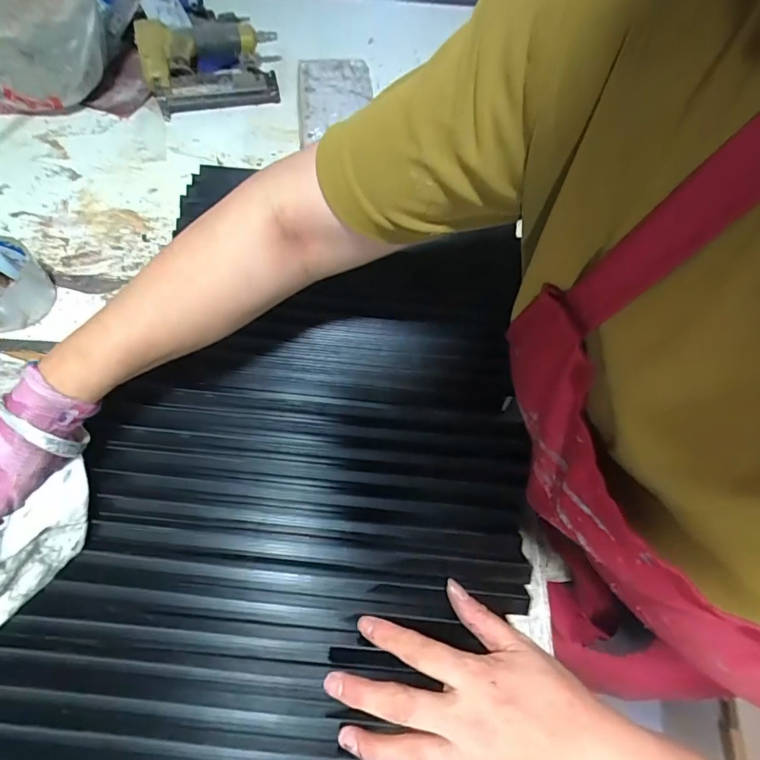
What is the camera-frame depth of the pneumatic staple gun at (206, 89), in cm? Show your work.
Opposite edges: (141, 72), (273, 73)
Physical span across the line of sight ≈ 19.1 cm
Span in pixels = √((273 - 141)² + (73 - 72)²) = 132 px
Focal length ≈ 450 px
Depth = focal length × physical span / span in pixels = 450 × 19.1 / 132 = 65.1 cm
